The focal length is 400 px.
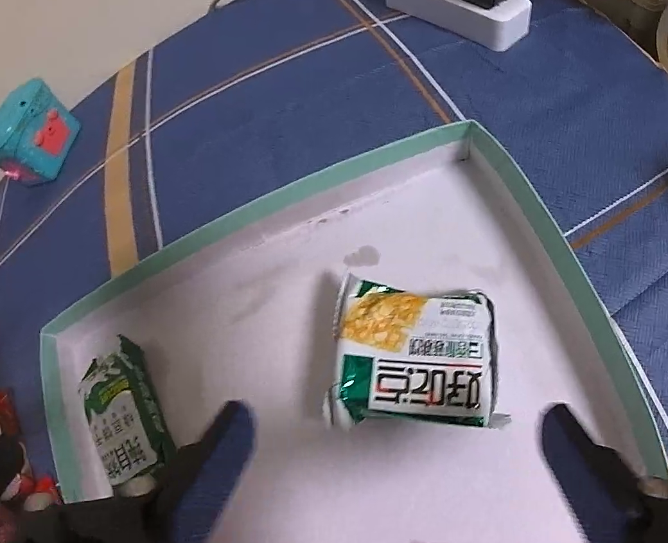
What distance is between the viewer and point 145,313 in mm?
213

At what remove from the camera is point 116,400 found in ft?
0.560

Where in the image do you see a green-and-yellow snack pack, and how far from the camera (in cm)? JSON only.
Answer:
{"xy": [419, 356], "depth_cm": 14.2}

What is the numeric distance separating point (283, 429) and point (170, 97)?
27.2cm

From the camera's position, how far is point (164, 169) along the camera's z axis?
0.253 m

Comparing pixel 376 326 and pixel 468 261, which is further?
pixel 468 261

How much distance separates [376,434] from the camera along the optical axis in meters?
0.161

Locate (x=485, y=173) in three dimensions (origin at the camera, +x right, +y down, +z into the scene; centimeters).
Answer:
(7.5, -5.1, 18.5)

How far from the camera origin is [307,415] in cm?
17.1

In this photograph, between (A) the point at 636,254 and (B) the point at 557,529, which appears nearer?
(B) the point at 557,529

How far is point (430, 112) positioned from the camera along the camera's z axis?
21.9 cm

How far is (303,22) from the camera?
28.6 centimetres

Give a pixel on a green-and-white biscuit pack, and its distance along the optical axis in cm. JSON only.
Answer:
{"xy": [119, 413], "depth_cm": 16.8}

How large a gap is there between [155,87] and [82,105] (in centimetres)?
12.8

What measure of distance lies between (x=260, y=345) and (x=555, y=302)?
0.140 metres

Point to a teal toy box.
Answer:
[29,131]

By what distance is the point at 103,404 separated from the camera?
0.563 feet

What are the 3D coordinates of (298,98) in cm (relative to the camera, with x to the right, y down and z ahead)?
(-2.6, -11.5, 24.7)

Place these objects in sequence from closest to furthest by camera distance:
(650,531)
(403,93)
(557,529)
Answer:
(650,531) → (557,529) → (403,93)

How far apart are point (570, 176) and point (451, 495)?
0.569ft
